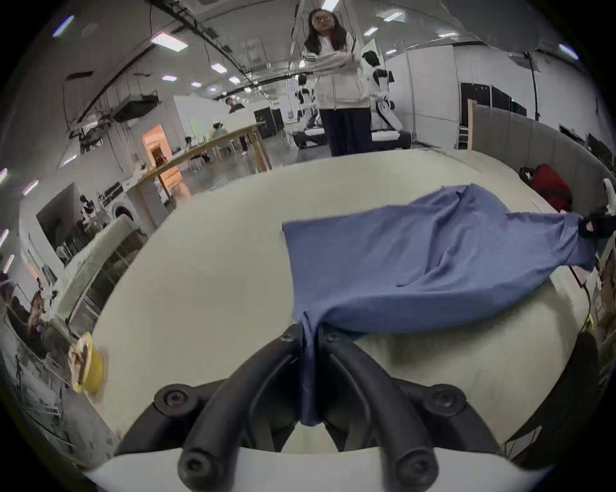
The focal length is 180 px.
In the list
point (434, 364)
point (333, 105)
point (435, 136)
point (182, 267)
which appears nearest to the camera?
point (434, 364)

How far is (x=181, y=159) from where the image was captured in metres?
1.370

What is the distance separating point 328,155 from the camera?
8.998 ft

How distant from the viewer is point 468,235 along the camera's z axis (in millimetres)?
271

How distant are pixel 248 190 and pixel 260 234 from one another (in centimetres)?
40.6

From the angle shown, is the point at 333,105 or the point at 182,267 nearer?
the point at 182,267

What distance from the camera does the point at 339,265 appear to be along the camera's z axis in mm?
320

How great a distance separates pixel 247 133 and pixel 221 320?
1.630 m

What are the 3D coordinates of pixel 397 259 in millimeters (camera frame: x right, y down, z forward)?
(148, 21, 280)

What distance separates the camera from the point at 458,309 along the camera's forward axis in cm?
16.6

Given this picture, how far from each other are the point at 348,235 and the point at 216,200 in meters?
0.705

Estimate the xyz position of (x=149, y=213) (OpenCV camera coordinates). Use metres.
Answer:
(-2.002, -0.415, 1.695)

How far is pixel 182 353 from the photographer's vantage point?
24.6 centimetres

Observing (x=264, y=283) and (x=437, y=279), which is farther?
(x=264, y=283)

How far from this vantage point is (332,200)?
1.754 ft

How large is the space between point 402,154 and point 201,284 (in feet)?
3.468

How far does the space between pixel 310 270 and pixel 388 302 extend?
177mm

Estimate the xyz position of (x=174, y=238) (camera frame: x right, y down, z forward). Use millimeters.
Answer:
(-535, -32, 605)

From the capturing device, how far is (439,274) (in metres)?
0.230

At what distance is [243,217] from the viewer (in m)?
0.575

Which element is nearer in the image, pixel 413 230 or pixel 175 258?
pixel 413 230

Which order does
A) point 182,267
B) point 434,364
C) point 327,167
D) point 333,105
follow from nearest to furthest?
point 434,364
point 182,267
point 327,167
point 333,105

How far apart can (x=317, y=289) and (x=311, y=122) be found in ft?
12.673
